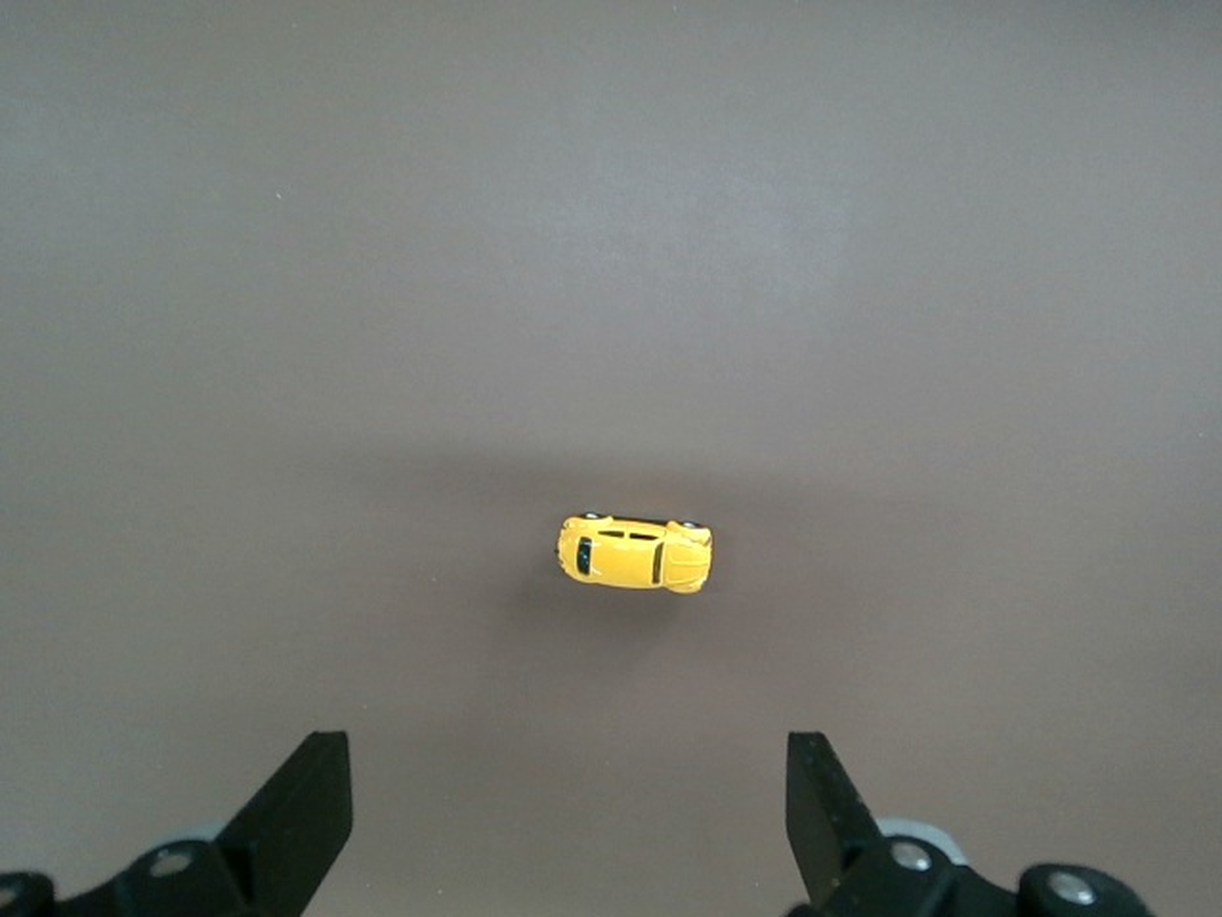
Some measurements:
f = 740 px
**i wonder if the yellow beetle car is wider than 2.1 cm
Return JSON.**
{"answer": true}

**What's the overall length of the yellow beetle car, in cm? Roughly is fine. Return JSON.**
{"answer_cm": 10}

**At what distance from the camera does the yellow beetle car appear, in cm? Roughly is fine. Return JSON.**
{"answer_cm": 49}

